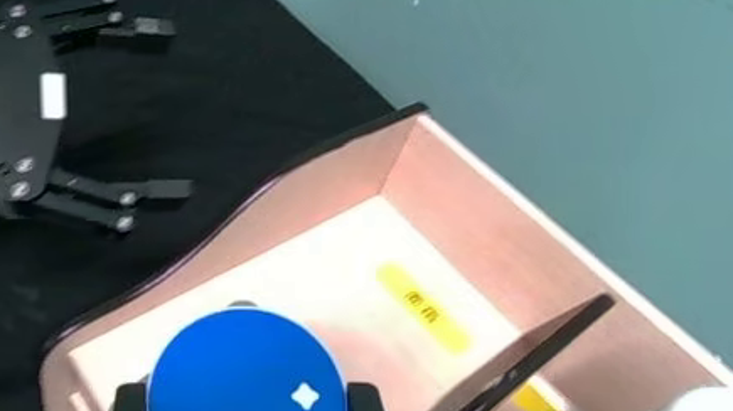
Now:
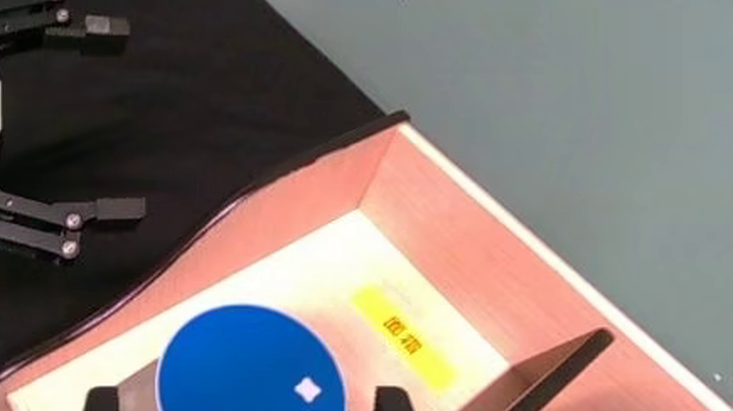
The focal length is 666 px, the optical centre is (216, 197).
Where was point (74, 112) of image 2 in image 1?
[110, 110]
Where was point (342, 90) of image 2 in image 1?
[361, 91]
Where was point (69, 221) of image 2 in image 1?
[125, 198]
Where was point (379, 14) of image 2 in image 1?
[396, 19]
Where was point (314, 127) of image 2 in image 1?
[334, 126]
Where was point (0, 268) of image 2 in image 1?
[46, 252]
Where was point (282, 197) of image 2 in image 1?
[313, 179]
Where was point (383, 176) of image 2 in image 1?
[403, 163]
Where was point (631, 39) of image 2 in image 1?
[632, 40]
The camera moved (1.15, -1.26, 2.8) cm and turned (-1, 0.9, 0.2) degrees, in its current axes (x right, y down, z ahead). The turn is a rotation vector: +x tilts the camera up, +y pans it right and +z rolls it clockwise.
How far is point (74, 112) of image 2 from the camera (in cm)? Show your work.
Match in image 1: (110, 110)
Lens distortion: small
Corrected for the turn = (110, 110) rotated by (1, -0.9, -0.2) degrees = (99, 98)
Disparity in x = 99 − 74 = 25 px
Pixels from centre = 99 − 216 = -117 px
Depth = (focal length × move right − pixels from centre × move ahead) ÷ disparity = (666 × 1.15 − (-117) × 2.8) ÷ 25 = (765.9 − (-327.6)) ÷ 25 = 1093.5 ÷ 25 = 43.7 cm
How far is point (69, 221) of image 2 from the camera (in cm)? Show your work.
Match in image 1: (125, 198)
Lens distortion: small
Corrected for the turn = (125, 198) rotated by (1, -0.9, -0.2) degrees = (114, 187)
Disparity in x = 114 − 69 = 45 px
Pixels from centre = 114 − 216 = -102 px
Depth = (focal length × move right − pixels from centre × move ahead) ÷ disparity = (666 × 1.15 − (-102) × 2.8) ÷ 45 = (765.9 − (-285.6)) ÷ 45 = 1051.5 ÷ 45 = 23.4 cm
